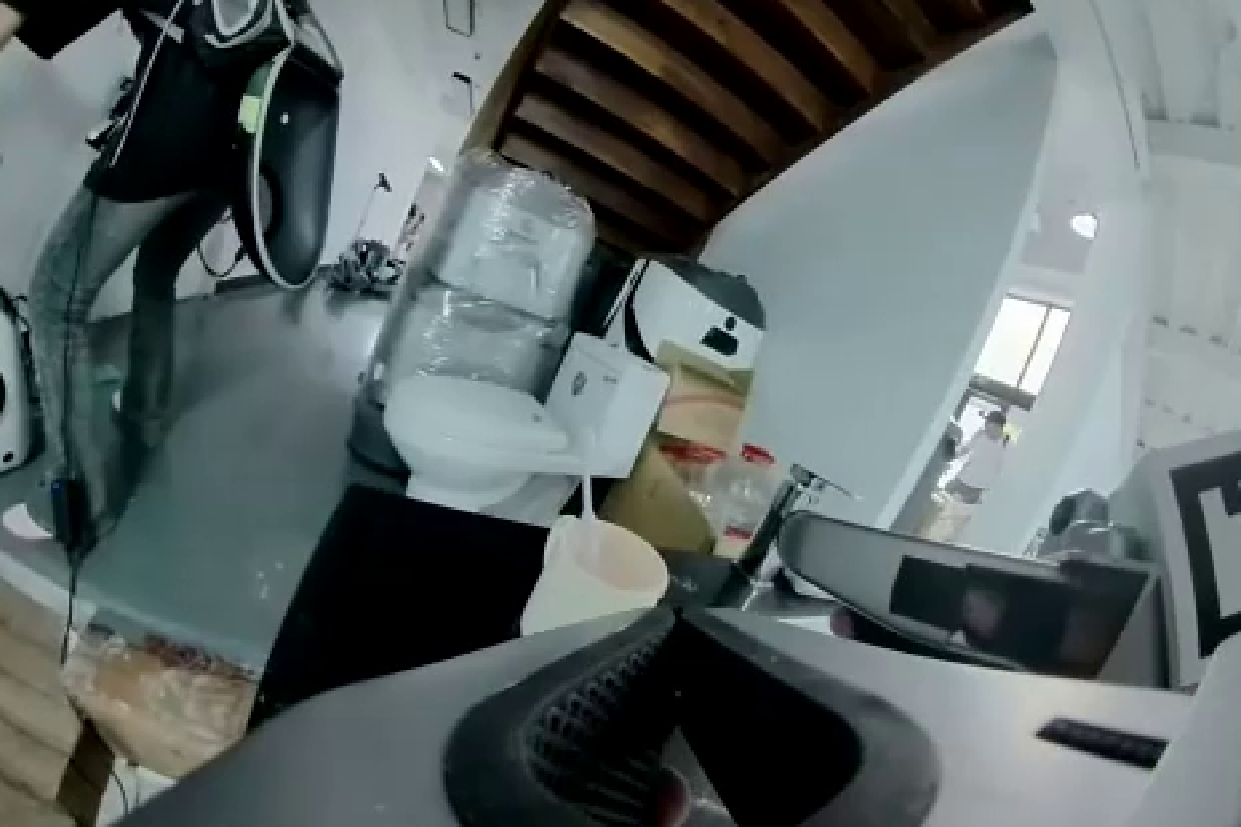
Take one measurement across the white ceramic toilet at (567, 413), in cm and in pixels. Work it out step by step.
Real size ≈ 70.4 cm
Edge pixels: (401, 455), (665, 389)
Size in the image = √((665 - 401)² + (455 - 389)²) = 272 px
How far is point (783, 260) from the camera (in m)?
1.72
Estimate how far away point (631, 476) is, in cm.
122.4
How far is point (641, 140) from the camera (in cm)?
181.3
